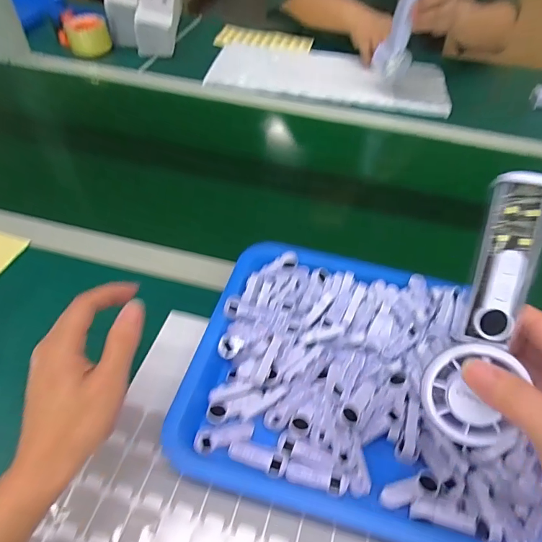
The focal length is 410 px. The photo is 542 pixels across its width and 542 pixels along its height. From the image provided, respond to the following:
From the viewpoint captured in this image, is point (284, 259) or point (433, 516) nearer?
point (433, 516)

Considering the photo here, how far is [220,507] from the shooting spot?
0.321 m

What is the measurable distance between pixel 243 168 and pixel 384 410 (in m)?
0.809

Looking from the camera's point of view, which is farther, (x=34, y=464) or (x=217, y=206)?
(x=217, y=206)

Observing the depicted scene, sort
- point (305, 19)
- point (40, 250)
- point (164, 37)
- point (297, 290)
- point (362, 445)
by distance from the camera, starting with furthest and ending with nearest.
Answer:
point (305, 19) → point (164, 37) → point (40, 250) → point (297, 290) → point (362, 445)

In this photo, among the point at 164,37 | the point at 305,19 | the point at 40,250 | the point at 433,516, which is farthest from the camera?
the point at 305,19

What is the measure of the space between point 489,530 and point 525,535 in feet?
0.110

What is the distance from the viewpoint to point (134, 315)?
11.62 inches

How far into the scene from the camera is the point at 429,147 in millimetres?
866

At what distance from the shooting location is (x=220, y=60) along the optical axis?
0.886 metres

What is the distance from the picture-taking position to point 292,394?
0.368m

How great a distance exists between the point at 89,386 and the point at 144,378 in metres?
0.131

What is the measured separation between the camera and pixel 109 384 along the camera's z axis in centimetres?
27.7

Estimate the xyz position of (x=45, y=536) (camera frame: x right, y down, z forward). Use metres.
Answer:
(-0.170, 0.201, 0.299)

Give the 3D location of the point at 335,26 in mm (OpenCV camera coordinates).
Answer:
(142, -537, 921)

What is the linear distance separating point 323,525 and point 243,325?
18.7 cm

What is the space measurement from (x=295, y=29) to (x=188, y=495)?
109.0 centimetres

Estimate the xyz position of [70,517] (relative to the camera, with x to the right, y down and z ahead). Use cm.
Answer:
(-15.6, 19.3, 31.0)

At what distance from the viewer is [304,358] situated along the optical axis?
1.247 feet

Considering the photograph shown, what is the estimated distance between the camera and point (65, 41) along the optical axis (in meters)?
0.911

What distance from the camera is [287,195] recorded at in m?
1.102

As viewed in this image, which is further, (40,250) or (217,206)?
(217,206)

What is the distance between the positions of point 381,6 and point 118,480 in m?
1.020
